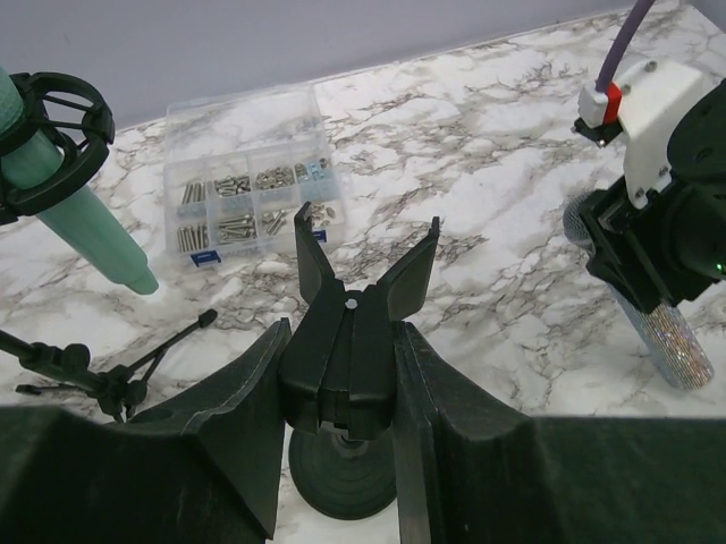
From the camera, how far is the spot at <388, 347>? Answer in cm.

Depth: 12.5 centimetres.

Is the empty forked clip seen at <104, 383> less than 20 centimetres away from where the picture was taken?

no

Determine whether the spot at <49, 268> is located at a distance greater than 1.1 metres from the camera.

no

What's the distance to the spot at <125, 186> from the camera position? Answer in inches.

It's about 21.9 inches away.

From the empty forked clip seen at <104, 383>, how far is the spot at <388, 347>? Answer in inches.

Roughly 13.4 inches.

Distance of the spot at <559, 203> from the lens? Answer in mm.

The depth is 554 millimetres.

